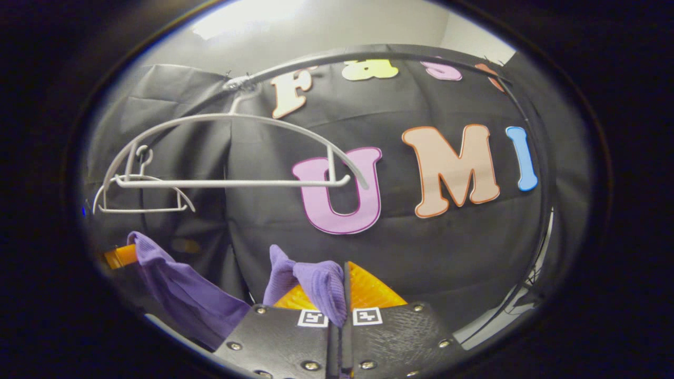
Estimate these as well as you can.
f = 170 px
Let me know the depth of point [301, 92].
577 millimetres from the camera.
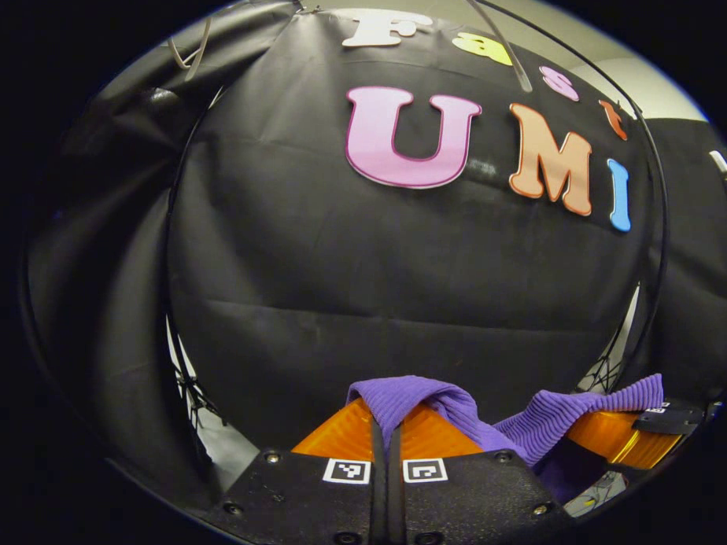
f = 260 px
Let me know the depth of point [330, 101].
412 millimetres from the camera.
